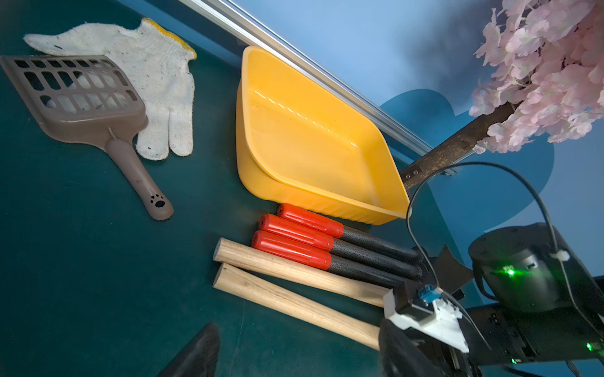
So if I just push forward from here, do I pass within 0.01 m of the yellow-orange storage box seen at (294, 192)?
no

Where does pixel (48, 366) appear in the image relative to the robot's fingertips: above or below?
below

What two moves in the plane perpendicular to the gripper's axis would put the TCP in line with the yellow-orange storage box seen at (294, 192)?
0.004 m to the left / 0.021 m down

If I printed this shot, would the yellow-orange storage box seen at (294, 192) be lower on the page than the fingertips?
no

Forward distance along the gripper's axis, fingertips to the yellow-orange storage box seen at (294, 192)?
0.184 m

